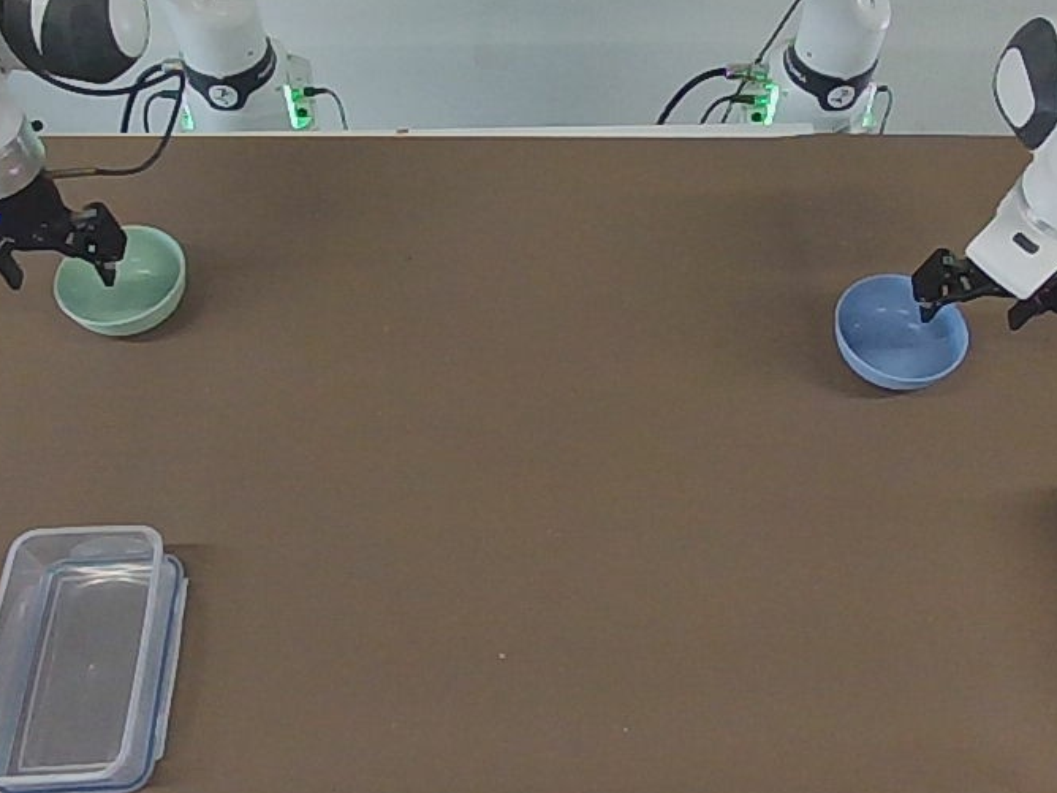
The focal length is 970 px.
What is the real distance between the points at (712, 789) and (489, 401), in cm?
41.9
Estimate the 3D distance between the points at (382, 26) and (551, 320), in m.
1.002
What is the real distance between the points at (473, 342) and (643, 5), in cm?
103.4
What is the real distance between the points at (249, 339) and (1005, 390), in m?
0.815
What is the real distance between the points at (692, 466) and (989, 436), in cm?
31.3
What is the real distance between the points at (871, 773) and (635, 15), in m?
1.423
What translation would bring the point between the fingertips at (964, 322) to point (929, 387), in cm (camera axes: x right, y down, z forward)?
-2.7, 6.8, 2.2
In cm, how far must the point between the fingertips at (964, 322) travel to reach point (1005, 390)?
9.9
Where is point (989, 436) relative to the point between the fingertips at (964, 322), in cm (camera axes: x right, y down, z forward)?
2.6, 11.8, 0.0
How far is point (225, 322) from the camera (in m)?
1.071
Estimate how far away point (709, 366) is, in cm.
105.0
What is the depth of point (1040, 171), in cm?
78.8
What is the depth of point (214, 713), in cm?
83.5
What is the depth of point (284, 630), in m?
0.877
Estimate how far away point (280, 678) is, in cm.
85.2
